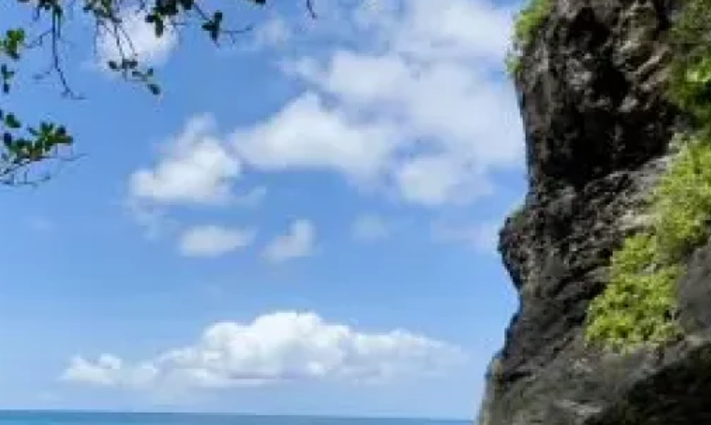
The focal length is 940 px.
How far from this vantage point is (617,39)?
2077 centimetres

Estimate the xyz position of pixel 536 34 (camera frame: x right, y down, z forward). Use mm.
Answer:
(4094, -4156, 23325)

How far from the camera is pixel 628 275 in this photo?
17.9 metres

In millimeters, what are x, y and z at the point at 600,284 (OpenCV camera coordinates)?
(4663, 1421, 19423)

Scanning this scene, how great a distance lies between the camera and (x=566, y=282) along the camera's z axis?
66.3 feet

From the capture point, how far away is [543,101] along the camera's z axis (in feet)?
74.5

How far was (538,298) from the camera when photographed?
2084cm

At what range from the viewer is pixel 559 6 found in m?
22.1

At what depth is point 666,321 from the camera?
15.9 metres

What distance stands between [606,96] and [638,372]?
722 cm

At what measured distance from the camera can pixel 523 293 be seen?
2224cm

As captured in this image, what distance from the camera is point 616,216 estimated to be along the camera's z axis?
19925 millimetres

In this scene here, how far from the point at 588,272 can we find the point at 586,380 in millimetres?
3704

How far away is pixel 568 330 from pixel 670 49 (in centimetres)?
567

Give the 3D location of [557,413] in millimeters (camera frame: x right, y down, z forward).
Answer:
(3196, 3281, 15982)
